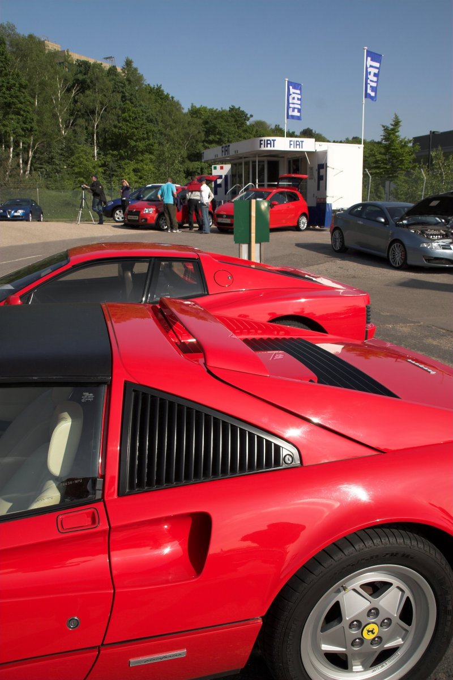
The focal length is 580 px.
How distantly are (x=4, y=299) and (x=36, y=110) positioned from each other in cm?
6008

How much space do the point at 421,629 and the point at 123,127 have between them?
6746 centimetres

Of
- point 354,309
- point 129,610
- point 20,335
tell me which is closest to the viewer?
point 129,610

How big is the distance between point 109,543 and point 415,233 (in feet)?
42.9

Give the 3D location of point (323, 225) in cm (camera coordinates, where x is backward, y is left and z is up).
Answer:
(-2330, -388, 458)

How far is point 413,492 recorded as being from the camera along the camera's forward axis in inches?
78.4

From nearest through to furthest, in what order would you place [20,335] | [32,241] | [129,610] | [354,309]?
1. [129,610]
2. [20,335]
3. [354,309]
4. [32,241]

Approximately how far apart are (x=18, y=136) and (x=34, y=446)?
57227 millimetres

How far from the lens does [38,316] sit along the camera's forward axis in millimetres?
2439

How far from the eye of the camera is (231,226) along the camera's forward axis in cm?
2014

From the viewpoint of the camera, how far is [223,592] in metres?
1.80

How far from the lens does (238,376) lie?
207 centimetres

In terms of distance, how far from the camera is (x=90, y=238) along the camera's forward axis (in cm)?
1992

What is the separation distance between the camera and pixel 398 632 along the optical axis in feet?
6.93

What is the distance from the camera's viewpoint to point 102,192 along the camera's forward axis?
78.6 feet

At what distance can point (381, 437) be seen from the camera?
2.08m

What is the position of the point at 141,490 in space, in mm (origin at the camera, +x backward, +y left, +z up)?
(-1811, 266, -469)

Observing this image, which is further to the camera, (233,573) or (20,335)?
(20,335)

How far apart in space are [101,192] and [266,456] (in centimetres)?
2329

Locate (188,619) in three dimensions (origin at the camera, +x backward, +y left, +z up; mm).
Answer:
(-1786, 118, -861)

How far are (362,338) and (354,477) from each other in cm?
376

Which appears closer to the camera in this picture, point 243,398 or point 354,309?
point 243,398
